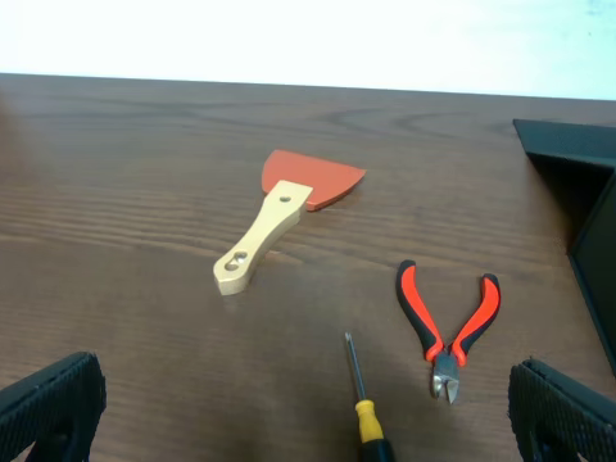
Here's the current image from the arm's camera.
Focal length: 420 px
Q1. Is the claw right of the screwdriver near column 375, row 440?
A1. No.

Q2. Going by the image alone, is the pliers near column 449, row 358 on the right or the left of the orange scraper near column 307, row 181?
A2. Right.

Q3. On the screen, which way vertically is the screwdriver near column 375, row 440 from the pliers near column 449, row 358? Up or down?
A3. Down.

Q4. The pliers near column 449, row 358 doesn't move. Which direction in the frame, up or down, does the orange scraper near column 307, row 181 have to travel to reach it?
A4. Down.

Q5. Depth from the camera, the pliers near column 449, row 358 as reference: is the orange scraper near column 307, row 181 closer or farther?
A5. Farther.

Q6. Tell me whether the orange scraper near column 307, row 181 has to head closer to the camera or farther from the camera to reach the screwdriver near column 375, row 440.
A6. Closer.

